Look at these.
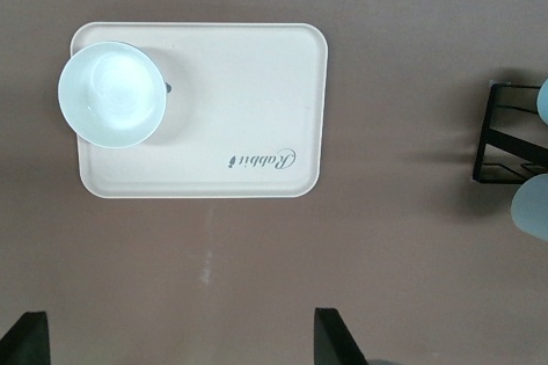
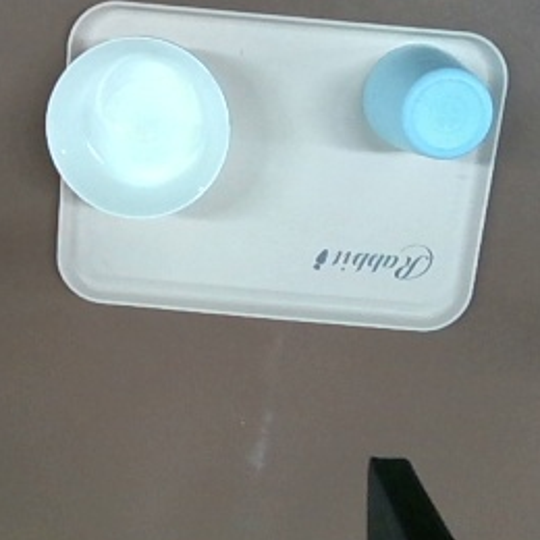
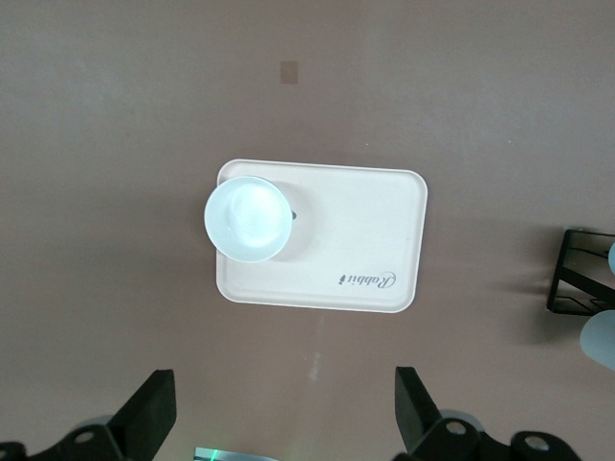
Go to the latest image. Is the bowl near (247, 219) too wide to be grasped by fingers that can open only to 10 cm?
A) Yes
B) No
A
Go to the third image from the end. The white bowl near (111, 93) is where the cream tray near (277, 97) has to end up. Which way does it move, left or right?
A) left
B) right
A
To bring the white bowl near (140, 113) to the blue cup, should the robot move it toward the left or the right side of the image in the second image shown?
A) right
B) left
A
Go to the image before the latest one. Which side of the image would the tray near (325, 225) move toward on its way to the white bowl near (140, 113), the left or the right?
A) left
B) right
A
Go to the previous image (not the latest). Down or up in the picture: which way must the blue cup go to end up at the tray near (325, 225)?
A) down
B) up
A
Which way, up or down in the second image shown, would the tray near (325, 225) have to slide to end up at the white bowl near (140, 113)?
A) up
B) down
A
